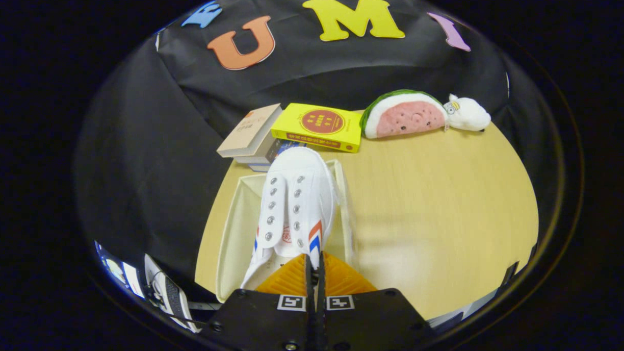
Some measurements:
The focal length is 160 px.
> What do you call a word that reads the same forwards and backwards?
A palindrome
> Tell me the distance between the spot at column 294, row 202 and the point at column 290, row 70. Report lengths in cm. Answer in JSON.
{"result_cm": 69.8}
> camera to the round wooden table at column 438, row 211 longer than camera to the watermelon-slice plush at column 404, row 115? Answer in JSON.
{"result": false}
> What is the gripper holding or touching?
A white sneaker
> depth check: the point at column 324, row 258 beyond the spot at column 294, row 202? Answer in JSON.
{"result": false}
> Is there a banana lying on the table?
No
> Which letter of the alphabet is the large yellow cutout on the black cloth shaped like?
The letter M
